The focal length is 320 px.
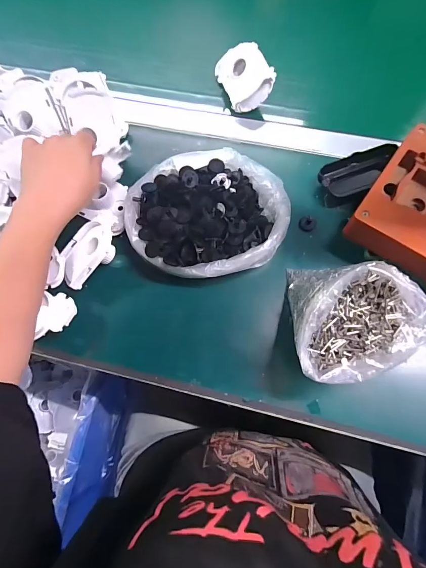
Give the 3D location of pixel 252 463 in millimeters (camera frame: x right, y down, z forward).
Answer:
(38, 173, 312)

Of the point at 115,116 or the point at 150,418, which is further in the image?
the point at 150,418

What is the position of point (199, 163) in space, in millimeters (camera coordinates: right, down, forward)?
(-17, -151, 407)

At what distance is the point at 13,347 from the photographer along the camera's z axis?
0.954 feet

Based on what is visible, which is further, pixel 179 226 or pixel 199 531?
pixel 179 226

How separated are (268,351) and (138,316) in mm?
164

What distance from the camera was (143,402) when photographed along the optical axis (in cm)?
64.4

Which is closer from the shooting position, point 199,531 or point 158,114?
point 199,531

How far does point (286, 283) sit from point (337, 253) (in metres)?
0.081

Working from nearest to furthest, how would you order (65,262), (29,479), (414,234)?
(29,479)
(414,234)
(65,262)

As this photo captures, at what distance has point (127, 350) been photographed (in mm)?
392

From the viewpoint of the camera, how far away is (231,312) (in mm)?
395

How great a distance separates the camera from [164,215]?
1.268 feet

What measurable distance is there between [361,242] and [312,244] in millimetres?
59

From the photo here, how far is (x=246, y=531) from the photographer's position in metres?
0.200

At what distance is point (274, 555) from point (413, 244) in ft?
0.995

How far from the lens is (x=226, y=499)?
0.223 meters

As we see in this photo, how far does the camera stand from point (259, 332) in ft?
1.263

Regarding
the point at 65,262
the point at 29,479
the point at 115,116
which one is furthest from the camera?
the point at 115,116

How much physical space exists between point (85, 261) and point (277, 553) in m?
0.331

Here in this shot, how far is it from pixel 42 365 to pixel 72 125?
0.520 m

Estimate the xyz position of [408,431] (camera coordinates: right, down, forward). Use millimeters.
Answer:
(207, 156, 344)

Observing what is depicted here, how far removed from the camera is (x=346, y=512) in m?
0.245
